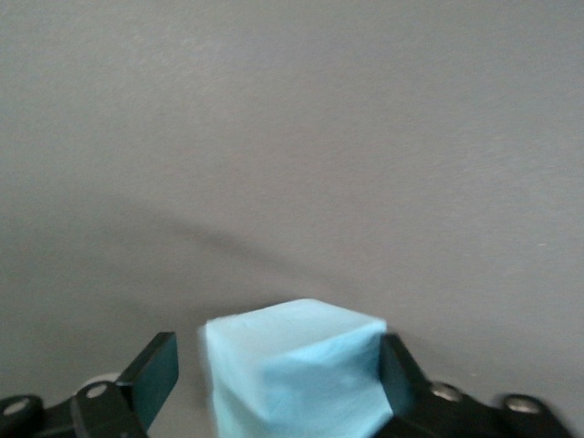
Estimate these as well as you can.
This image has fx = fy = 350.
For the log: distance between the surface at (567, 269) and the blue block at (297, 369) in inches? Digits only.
6.3
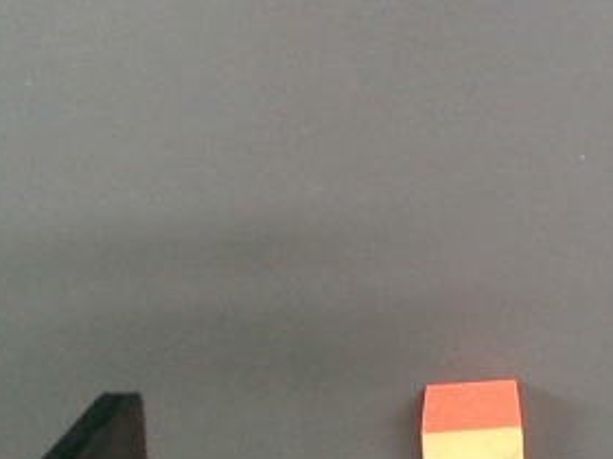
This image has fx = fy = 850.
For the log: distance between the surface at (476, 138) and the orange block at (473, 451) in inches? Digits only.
7.4
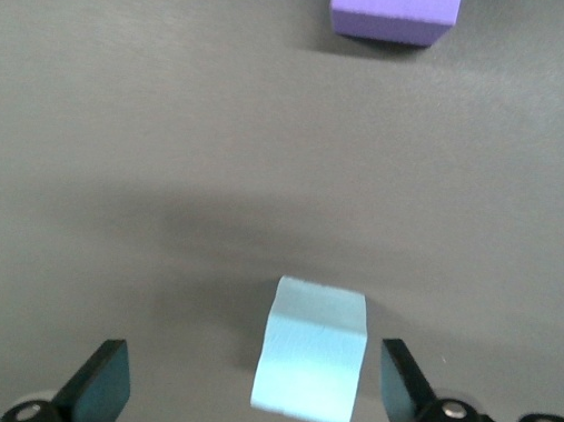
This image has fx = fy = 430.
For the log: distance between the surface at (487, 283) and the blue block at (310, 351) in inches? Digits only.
5.2
